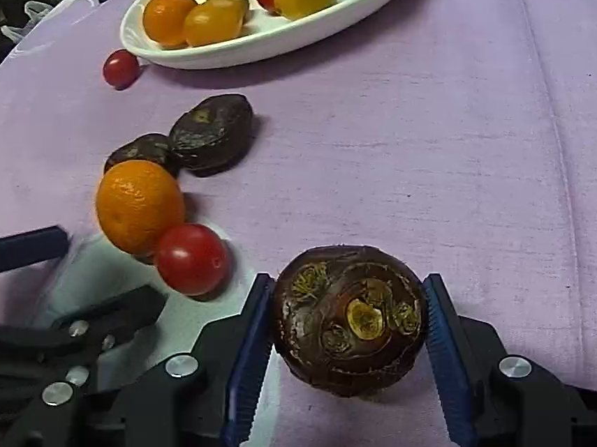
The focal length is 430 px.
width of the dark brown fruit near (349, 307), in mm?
Probably around 40 millimeters.
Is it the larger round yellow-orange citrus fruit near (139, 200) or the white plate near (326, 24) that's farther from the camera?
The white plate is more distant.
